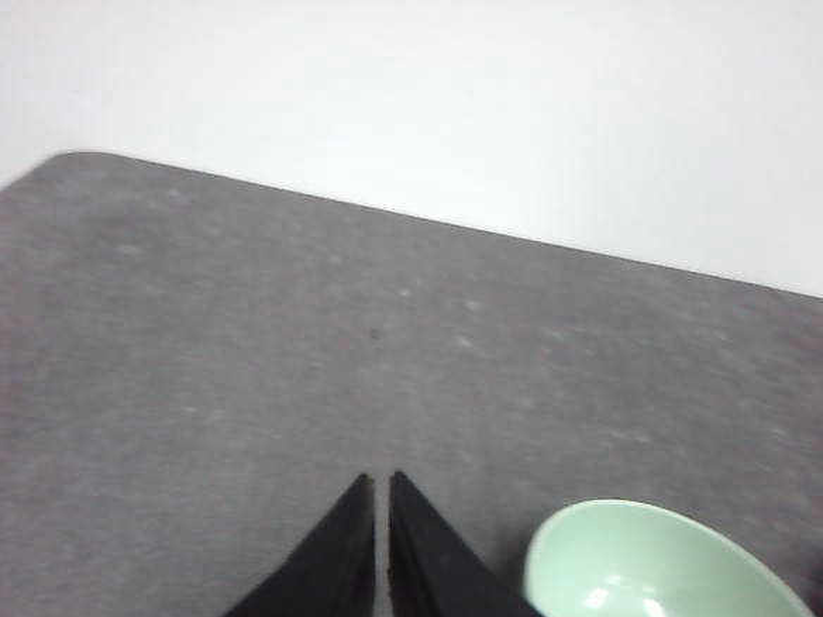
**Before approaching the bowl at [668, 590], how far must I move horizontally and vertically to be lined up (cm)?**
right 14.2, down 16.0

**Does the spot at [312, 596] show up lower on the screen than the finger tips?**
yes

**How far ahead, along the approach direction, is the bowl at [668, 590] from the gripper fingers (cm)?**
15.2

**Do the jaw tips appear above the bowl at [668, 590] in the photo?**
yes

